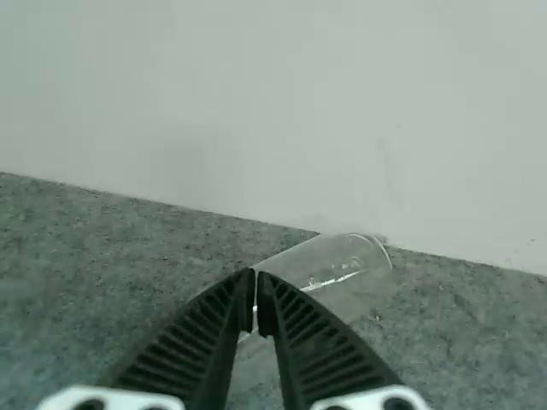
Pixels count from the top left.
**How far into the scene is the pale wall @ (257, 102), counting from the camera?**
19.6 cm.

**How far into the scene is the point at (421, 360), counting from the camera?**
16.7 cm.

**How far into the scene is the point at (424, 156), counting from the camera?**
19.6 cm.

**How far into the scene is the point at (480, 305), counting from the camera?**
19.7 cm.

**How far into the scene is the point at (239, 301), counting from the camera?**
11.3 cm.

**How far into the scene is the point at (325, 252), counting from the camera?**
21.7 cm.

